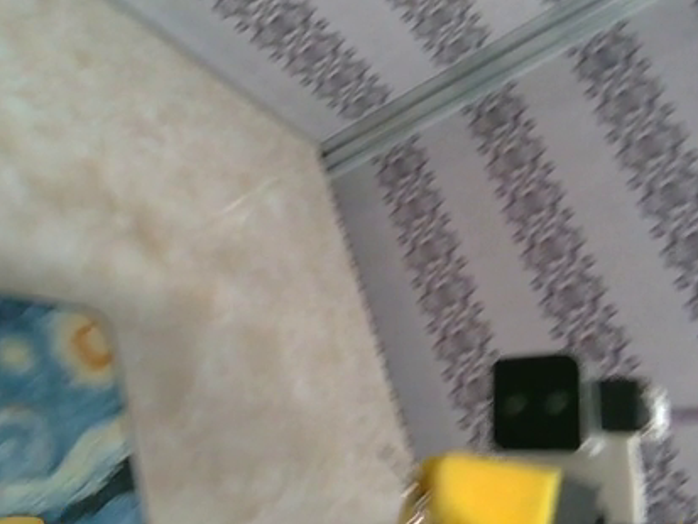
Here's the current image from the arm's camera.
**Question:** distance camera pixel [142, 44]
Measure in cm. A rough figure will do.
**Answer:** 57 centimetres

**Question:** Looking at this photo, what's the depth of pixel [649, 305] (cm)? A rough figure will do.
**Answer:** 69 centimetres

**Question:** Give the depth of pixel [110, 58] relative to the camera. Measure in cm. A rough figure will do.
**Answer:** 52 centimetres

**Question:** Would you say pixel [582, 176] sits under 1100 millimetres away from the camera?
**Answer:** yep

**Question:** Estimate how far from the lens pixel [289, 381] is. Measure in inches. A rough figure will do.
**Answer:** 21 inches

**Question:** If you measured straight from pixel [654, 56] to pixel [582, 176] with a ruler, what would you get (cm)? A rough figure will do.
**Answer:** 15 centimetres

